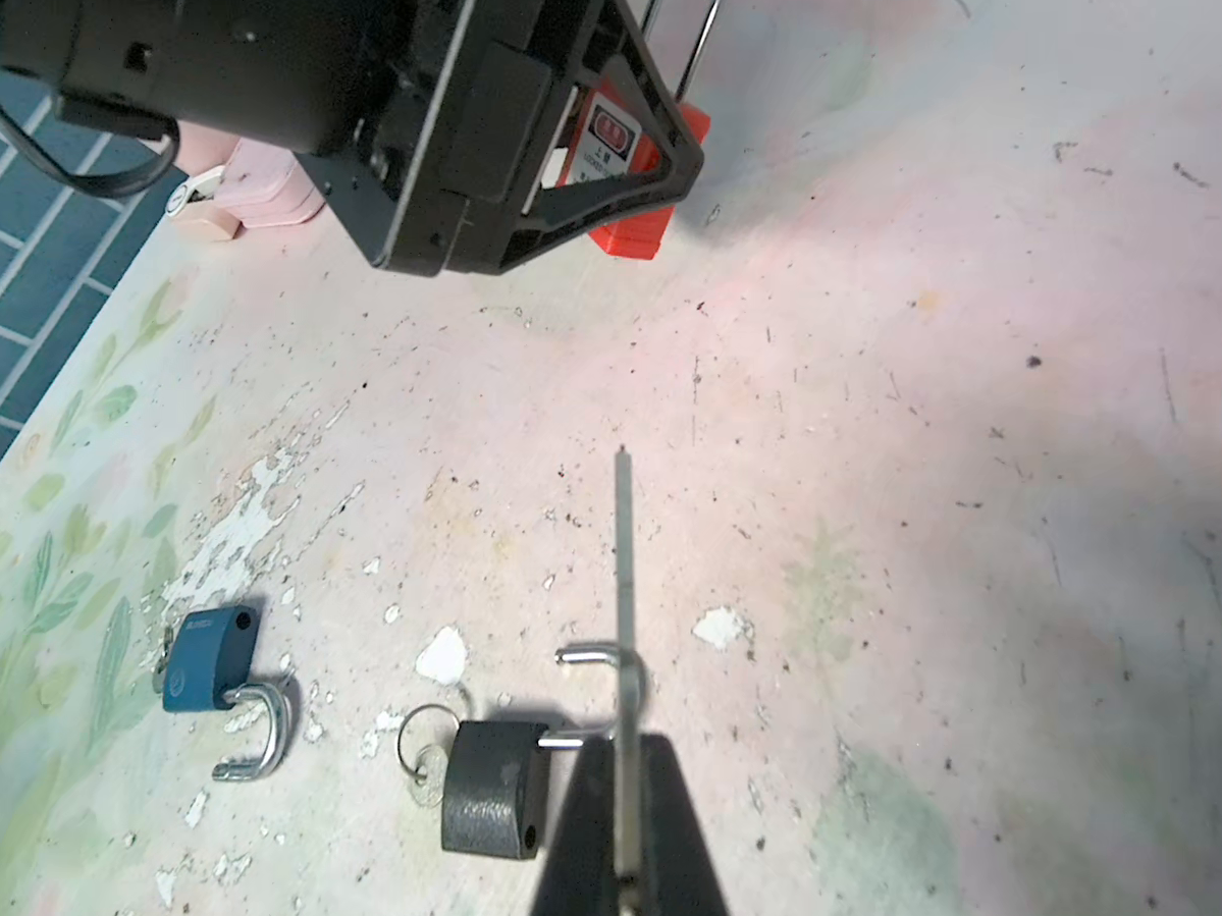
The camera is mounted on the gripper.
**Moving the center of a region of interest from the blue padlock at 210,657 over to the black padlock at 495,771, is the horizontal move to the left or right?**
right

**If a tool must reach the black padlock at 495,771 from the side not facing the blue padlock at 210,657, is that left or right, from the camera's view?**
right

